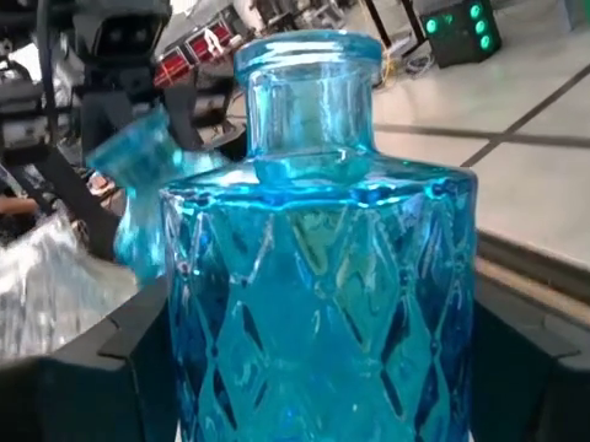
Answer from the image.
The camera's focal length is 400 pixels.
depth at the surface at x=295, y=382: 66 millimetres
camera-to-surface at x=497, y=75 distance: 2795 millimetres
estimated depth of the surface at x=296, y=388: 66 millimetres
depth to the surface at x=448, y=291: 71 millimetres
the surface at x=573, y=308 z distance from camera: 300 millimetres
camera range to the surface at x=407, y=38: 4078 millimetres
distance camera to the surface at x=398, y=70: 3841 millimetres
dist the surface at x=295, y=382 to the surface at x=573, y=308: 311 millimetres
